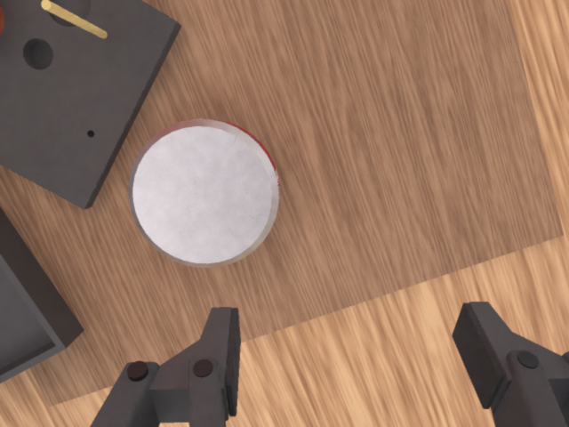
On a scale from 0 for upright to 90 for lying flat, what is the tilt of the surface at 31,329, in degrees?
90°
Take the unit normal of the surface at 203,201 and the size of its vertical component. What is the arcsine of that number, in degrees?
90°
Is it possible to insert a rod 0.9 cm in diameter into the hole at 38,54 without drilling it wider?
yes
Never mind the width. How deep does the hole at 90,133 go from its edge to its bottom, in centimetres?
0.7 cm
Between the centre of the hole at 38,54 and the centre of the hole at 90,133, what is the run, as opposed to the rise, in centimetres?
5.2 cm
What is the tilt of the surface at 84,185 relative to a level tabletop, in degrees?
0°
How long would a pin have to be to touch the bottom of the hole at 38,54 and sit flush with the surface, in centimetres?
0.9 cm
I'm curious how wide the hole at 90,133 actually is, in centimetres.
0.4 cm
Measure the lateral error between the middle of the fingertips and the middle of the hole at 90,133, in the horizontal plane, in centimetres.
14.3 cm
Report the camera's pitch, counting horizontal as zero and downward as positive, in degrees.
79°
